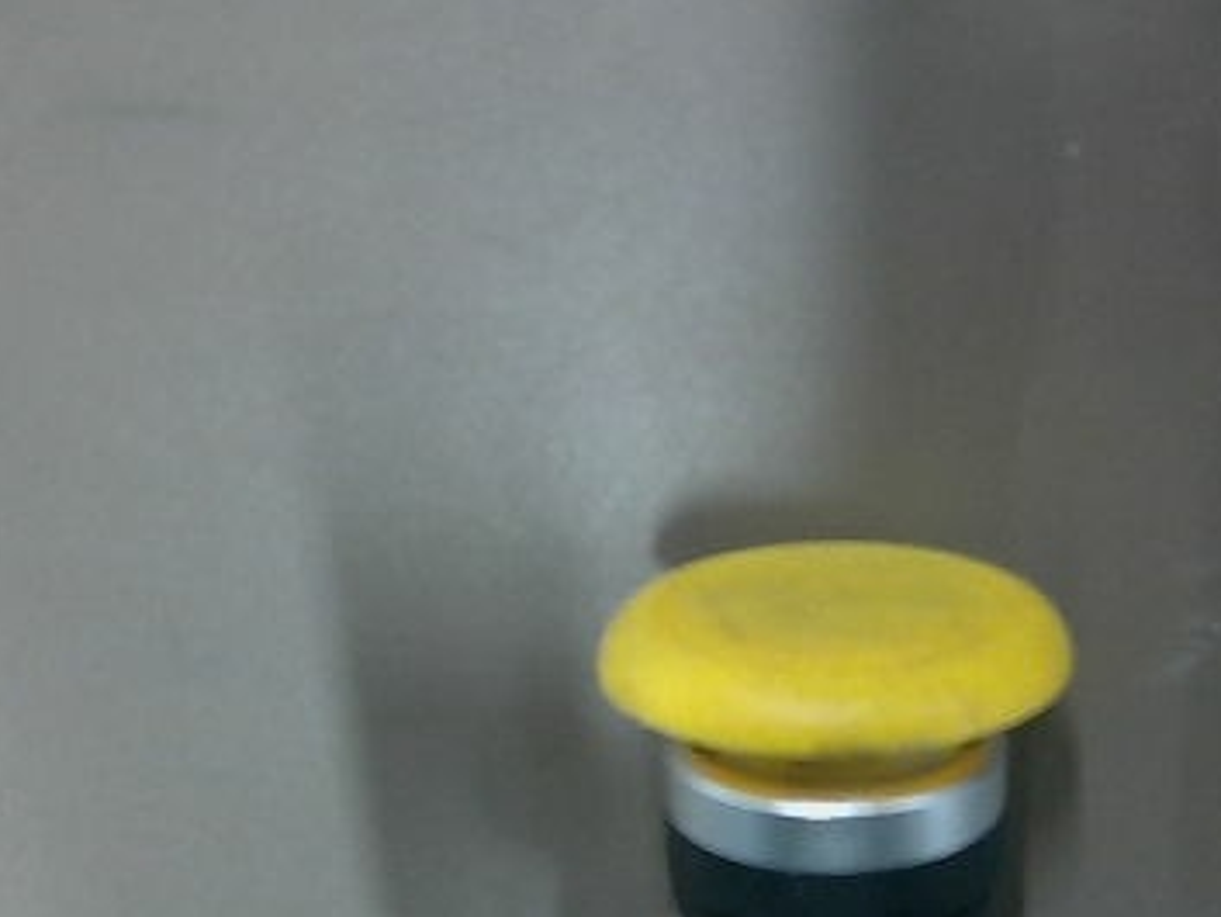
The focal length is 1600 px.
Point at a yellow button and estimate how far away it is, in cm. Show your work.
Location: (811, 648)
Endpoints: (600, 652), (1070, 652)
Size in the image = 1070 - 600 = 470 px
Actual size ≈ 3.9 cm
Depth = focal length * actual size / size in the image = 1600 * 3.9 / 470 = 13.3 cm
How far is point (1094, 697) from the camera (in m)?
0.153
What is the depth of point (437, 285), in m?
0.145
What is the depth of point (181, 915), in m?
0.167
